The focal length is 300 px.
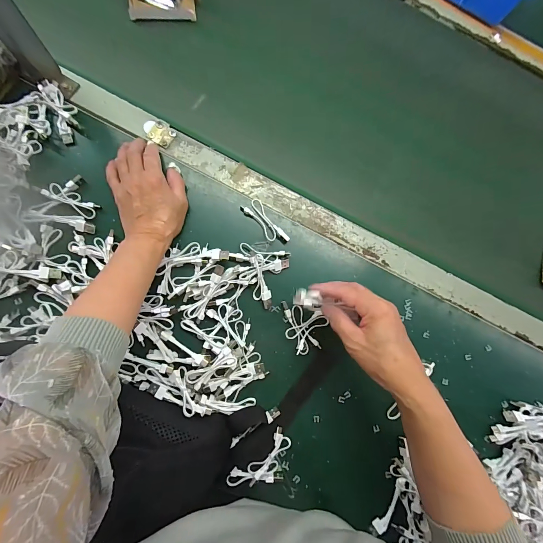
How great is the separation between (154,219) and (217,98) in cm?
45.2

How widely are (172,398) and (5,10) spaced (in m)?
0.463

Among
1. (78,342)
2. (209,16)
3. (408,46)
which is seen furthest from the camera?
(209,16)

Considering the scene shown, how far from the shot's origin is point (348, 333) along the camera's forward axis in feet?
1.004

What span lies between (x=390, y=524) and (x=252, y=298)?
13.17 inches

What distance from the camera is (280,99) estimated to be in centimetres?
66.9

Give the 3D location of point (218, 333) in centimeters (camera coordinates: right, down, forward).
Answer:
(-7.0, 8.1, 38.7)

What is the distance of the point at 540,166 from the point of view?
1.638 ft

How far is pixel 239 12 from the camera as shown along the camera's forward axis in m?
0.588

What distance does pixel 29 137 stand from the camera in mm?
377

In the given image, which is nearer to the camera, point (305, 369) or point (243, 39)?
point (305, 369)

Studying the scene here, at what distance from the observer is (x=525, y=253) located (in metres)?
0.471

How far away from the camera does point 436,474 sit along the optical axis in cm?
28.5

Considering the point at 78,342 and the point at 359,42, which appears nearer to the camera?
the point at 78,342

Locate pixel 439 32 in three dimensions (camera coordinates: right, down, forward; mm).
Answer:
(285, -406, 504)

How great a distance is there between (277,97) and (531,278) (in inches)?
23.47

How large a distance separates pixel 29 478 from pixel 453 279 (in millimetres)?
498

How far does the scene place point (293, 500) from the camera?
0.376m

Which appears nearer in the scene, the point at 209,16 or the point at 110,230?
the point at 110,230

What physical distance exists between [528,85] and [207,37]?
0.603 meters

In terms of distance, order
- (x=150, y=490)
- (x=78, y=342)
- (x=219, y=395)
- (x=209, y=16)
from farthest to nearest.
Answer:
1. (x=209, y=16)
2. (x=219, y=395)
3. (x=150, y=490)
4. (x=78, y=342)

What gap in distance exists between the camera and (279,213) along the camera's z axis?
423mm

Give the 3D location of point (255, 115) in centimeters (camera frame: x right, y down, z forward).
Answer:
(-3.6, -36.2, 68.9)
